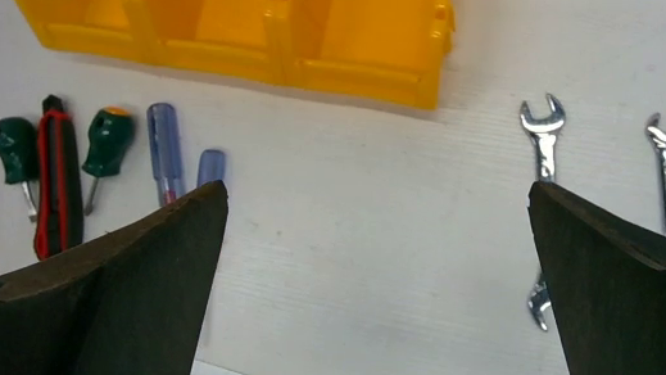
### How far should you strafe to line up with the shorter wrench at pixel (665, 143), in cm?
Relative to the jaws, the side-to-side position of the shorter wrench at pixel (665, 143) is 21.0 cm to the right.

### Exercise: find the lateral displacement from the fingertips to the long wrench at pixel (543, 130). Measure in cm.
The left-right offset of the long wrench at pixel (543, 130) with respect to the end effector is 12.6 cm to the right.

### Estimate how far from the lens the shorter wrench at pixel (665, 143) is. Measure in cm.
From the lens, the shorter wrench at pixel (665, 143) is about 36.6 cm away.

### What's the z-distance of the long wrench at pixel (543, 130) from the camera, in cm?
The distance between the lens and the long wrench at pixel (543, 130) is 38.5 cm.

